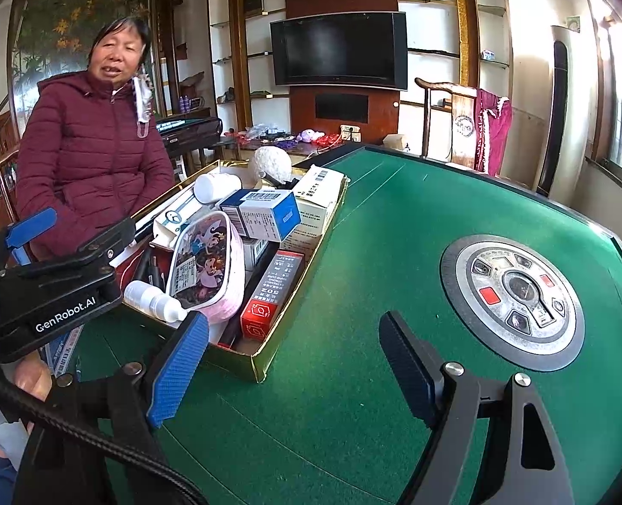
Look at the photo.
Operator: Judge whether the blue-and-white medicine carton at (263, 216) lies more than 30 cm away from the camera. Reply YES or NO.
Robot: NO
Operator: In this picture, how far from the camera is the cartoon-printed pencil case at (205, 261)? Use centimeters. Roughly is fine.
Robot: 20 cm
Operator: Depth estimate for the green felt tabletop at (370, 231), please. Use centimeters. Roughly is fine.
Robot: 33 cm
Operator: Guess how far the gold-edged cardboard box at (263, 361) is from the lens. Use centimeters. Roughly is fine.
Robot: 16 cm
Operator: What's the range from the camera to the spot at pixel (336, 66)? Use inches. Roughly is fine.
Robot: 68 in
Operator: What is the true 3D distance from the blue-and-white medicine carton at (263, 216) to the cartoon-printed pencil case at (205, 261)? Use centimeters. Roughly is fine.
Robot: 6 cm
